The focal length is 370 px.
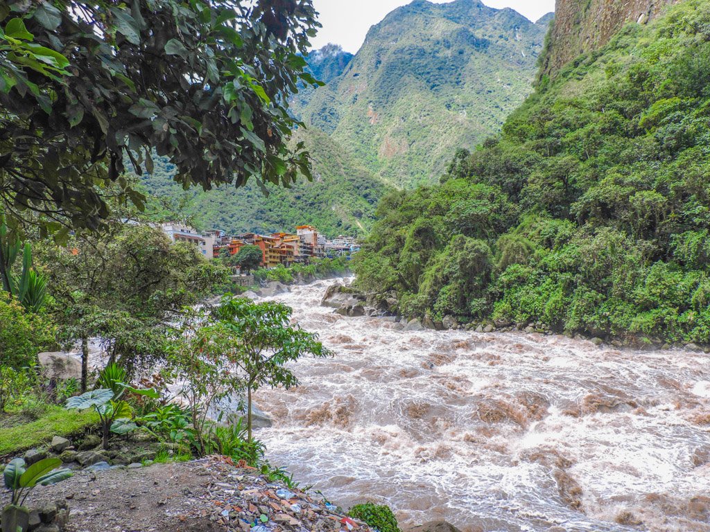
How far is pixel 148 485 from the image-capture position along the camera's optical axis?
264 centimetres

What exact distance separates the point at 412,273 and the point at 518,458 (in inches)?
586

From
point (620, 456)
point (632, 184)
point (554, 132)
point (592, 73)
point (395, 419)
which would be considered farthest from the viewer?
point (592, 73)

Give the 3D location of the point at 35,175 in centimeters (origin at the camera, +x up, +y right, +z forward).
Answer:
(40, -143, 165)

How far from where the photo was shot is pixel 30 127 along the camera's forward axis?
4.48 ft

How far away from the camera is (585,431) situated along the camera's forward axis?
6.89 metres

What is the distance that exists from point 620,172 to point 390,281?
1175cm

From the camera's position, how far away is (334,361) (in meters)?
11.6

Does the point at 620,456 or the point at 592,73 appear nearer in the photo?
the point at 620,456

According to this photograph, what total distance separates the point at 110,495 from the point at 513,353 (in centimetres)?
1210

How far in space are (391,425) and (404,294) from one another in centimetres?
1300

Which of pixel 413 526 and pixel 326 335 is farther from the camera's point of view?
pixel 326 335

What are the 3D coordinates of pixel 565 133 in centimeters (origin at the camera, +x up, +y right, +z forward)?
(727, 1152, 2012)

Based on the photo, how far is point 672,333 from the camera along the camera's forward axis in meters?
11.8

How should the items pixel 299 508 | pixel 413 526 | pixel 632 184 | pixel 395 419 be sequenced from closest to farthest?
pixel 299 508, pixel 413 526, pixel 395 419, pixel 632 184

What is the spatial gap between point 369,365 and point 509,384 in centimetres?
397

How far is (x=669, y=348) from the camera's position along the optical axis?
11.8 metres

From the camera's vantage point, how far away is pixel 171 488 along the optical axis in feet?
8.57

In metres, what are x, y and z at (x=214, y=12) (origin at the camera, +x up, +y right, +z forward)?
(0.97, -0.53, 1.40)

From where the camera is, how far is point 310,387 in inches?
365

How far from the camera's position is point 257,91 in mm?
1232

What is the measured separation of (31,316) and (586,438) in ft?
29.5

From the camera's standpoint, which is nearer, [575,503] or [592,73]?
[575,503]
